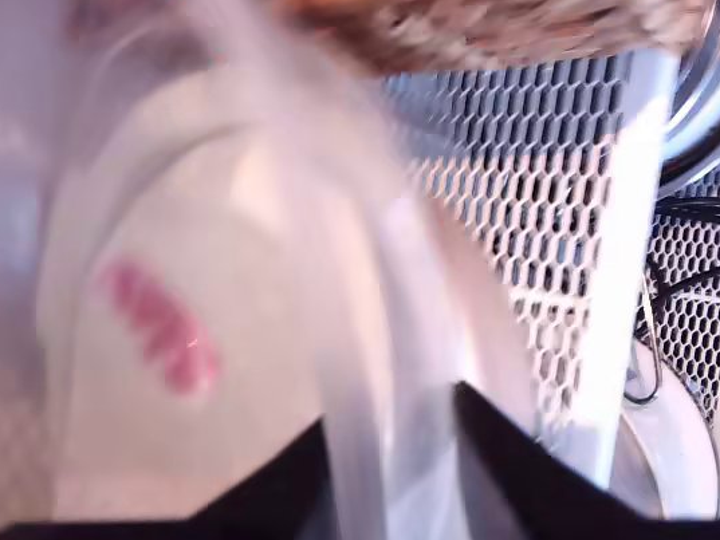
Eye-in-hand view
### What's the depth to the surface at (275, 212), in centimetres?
It's 20.6cm away.

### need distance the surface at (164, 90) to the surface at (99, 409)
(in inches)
roughly 6.0in

